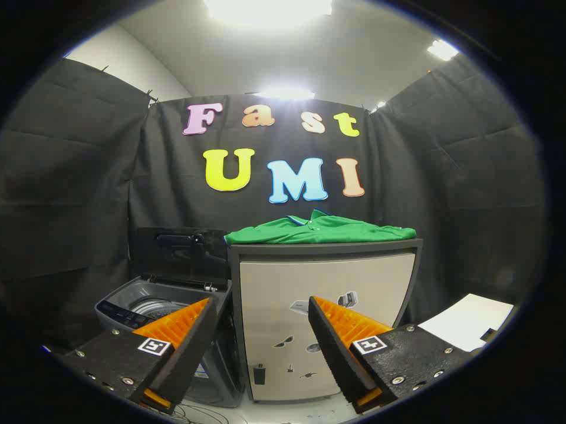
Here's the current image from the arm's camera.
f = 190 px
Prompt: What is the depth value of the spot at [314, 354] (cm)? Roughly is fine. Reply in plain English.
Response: The spot at [314, 354] sits 32 centimetres from the camera.

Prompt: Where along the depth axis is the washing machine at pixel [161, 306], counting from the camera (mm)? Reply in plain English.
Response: Along the camera's viewing axis, the washing machine at pixel [161, 306] is 506 millimetres out.

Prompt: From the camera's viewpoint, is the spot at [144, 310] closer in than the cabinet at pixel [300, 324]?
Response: No.

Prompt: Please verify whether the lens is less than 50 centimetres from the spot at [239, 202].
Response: No.

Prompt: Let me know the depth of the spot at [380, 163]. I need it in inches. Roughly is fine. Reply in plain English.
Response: Along the camera's viewing axis, the spot at [380, 163] is 46 inches out.

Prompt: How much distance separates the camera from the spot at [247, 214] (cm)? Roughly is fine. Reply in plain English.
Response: The spot at [247, 214] is at a depth of 113 centimetres.

